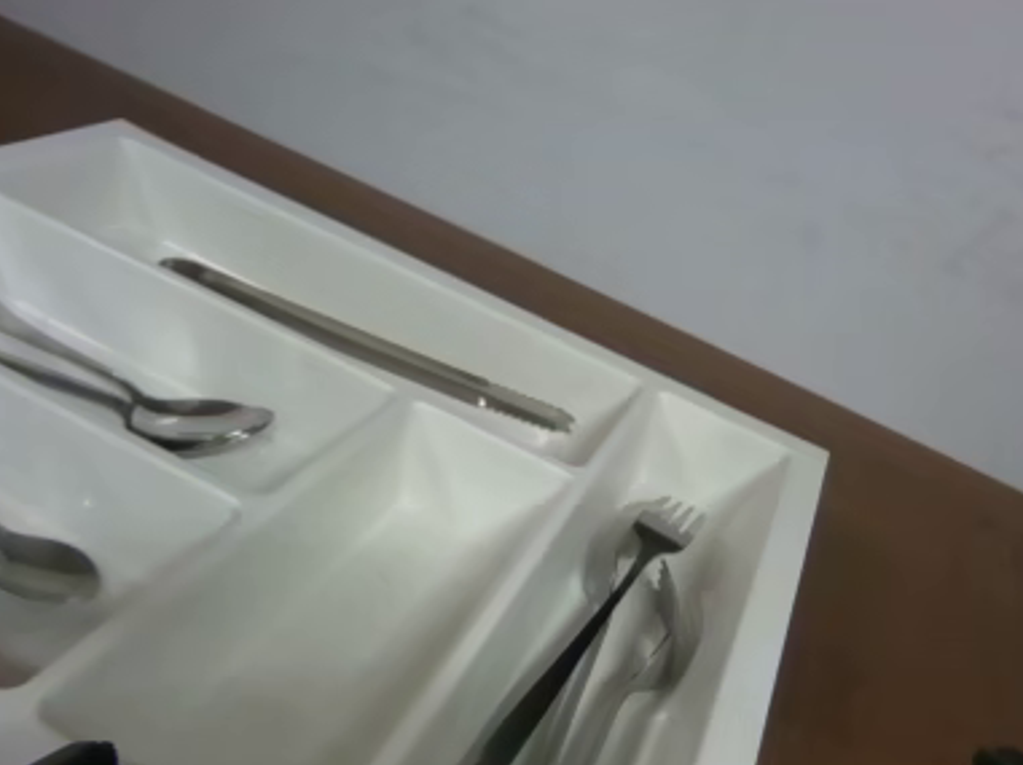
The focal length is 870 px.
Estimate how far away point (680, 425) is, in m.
0.430
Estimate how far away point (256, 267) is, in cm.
48.6
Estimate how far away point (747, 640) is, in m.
0.296
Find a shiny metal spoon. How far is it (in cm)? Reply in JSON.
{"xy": [170, 417], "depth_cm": 36.6}
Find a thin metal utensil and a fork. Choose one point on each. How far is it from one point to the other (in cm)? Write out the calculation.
Thin metal utensil: at (551, 417), depth ≈ 45.7 cm
Fork: at (664, 527), depth ≈ 38.9 cm
Gap in the image plane ≈ 7.2 cm
Depth gap = 45.7 - 38.9 = 6.8 cm
Straight-line distance = √(gap in the image plane² + depth gap²) = √(7.2² + 6.8²) = 9.9 cm
